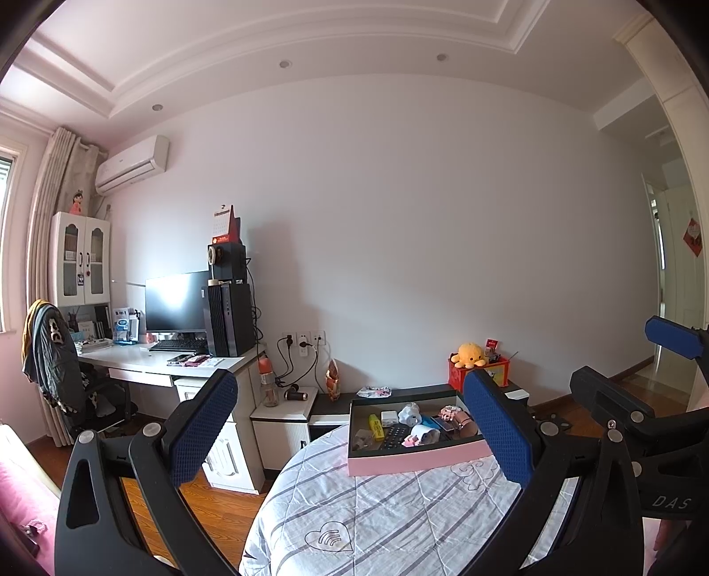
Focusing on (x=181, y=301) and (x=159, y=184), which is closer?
(x=181, y=301)

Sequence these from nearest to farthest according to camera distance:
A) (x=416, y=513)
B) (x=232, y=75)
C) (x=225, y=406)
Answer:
(x=225, y=406) < (x=416, y=513) < (x=232, y=75)

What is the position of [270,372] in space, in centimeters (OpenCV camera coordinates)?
(-39.3, 40.7, 129.6)

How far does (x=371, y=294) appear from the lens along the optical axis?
1553mm

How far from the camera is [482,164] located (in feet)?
5.008

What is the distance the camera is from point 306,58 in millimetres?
1303

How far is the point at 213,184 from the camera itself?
159.5cm

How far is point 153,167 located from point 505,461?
2.329 metres

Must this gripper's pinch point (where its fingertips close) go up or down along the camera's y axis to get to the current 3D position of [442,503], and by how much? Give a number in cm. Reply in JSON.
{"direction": "down", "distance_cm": 29.5}

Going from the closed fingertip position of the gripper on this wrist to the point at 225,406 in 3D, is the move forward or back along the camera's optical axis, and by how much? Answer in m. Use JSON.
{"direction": "back", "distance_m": 0.031}

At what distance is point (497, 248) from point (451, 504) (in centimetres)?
157.0

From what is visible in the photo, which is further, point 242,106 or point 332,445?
point 242,106

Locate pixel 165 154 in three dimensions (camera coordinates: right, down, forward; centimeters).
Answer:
(-143.1, -107.4, 159.1)

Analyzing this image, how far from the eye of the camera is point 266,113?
1.575 m

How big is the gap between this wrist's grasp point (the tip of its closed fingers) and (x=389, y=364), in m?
1.495

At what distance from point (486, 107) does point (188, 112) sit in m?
2.357

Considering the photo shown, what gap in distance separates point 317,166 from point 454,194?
87.3 centimetres

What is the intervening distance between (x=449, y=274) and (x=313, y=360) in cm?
94.8

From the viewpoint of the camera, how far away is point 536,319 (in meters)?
1.516

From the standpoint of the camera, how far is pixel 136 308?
1631 millimetres

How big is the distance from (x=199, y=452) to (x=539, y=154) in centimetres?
235.5

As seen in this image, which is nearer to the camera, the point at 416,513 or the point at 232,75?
the point at 416,513

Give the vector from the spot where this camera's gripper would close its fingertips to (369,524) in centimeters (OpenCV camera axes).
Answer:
(3.1, 30.2, 15.7)

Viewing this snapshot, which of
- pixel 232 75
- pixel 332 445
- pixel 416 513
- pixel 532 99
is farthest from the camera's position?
pixel 532 99

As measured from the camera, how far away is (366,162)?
5.099 feet

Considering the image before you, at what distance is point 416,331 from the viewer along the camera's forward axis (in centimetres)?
154.4

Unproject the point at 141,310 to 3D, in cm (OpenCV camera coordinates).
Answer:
(-156.7, 14.5, 162.9)
